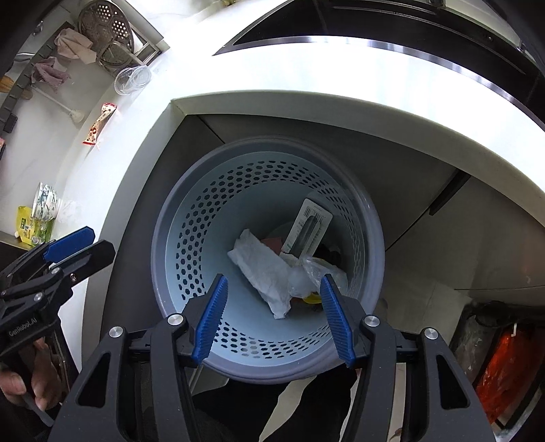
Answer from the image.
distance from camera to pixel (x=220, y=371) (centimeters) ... 17.8
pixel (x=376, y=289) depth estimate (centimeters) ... 15.1
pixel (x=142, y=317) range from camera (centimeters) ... 29.7
